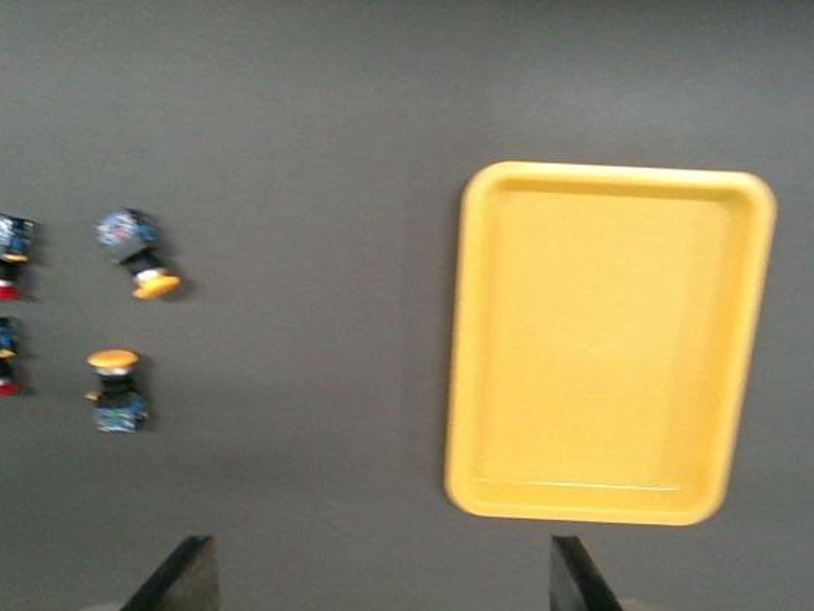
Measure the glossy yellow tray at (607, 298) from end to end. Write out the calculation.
True size ≈ 33.2 cm
Opposite edges: (599, 521), (620, 168)
Size in pixels = √((620 − 599)² + (521 − 168)²) = 354 px
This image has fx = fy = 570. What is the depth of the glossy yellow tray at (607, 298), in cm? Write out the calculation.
Distance from the camera = focal length × true size ÷ size in pixels = 570 × 33.2 ÷ 354 = 53.5 cm
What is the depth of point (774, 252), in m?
0.516
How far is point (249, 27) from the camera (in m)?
0.492
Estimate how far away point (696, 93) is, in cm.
48.8
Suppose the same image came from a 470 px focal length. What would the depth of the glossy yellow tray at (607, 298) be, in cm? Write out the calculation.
Distance from the camera = focal length × true size ÷ size in pixels = 470 × 33.2 ÷ 354 = 44.1 cm
